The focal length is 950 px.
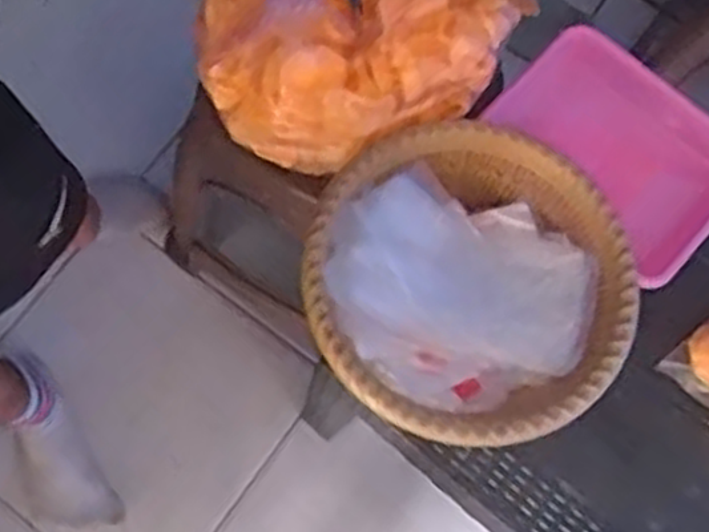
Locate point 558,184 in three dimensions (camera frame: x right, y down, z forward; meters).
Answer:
(0.174, -0.072, 0.838)

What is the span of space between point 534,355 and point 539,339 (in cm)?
1.5

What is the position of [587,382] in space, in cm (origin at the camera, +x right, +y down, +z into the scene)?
(18.1, 9.0, 77.9)

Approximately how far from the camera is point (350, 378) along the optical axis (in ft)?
2.534

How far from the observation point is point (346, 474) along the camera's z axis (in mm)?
1312

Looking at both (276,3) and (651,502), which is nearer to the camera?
(276,3)

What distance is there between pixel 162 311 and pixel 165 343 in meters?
0.046

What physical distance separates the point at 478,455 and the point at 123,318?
66.7 cm

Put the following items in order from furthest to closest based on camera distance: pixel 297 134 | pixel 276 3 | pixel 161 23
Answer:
pixel 161 23 > pixel 297 134 > pixel 276 3

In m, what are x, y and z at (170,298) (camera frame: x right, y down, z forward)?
(-0.268, 0.047, 1.374)

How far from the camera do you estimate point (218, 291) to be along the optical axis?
4.493 feet

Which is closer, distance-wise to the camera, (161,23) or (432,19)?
(432,19)

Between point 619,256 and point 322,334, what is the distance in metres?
0.256

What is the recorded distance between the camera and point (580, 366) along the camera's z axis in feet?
2.624

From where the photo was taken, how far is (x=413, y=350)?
846mm

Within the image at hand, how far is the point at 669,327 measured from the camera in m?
0.979

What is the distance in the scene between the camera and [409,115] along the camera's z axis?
83.6 cm

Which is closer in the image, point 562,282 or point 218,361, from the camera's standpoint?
point 562,282

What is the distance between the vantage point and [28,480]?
1249mm

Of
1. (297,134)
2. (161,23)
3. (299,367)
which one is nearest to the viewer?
(297,134)

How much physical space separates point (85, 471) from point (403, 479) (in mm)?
421

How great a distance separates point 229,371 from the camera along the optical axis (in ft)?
4.449

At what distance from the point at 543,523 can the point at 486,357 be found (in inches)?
6.58
